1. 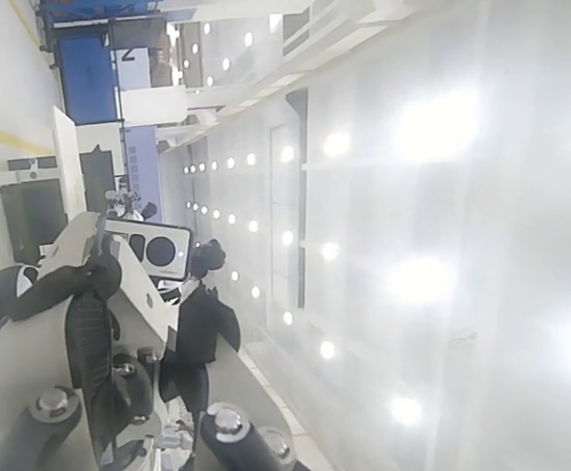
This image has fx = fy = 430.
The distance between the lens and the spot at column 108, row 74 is five hundred ninety-two centimetres.
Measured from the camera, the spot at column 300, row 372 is seven hundred sixteen centimetres away.
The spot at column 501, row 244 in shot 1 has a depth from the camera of five hundred sixty-three centimetres.
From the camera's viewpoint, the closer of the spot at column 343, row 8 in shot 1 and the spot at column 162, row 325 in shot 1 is the spot at column 162, row 325 in shot 1.
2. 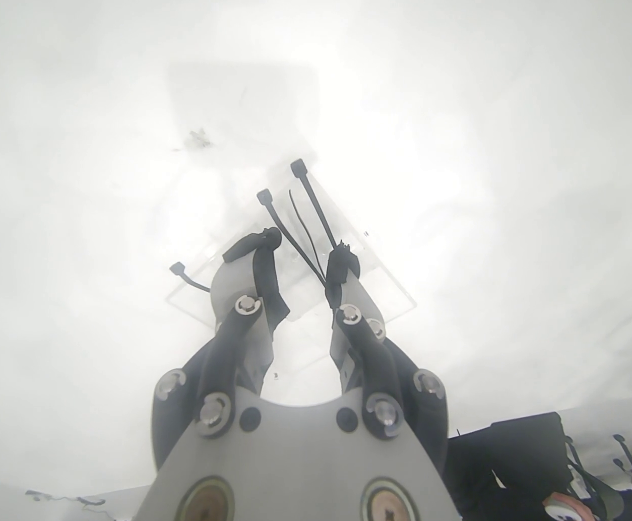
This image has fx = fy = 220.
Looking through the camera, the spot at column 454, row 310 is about nineteen centimetres away.
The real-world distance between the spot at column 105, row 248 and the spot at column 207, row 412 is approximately fourteen centimetres.
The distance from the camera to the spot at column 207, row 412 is six centimetres.
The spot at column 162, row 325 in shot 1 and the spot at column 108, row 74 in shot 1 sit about six hundred sixty-three centimetres from each other.
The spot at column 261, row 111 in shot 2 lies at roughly eleven centimetres from the camera.
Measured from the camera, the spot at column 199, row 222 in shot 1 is seven hundred twenty-seven centimetres away.
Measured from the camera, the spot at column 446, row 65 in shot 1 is six hundred twenty-four centimetres away.
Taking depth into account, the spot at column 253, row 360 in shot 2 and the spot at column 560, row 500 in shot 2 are one hundred twenty-two centimetres apart.
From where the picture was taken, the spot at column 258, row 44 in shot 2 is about nine centimetres away.
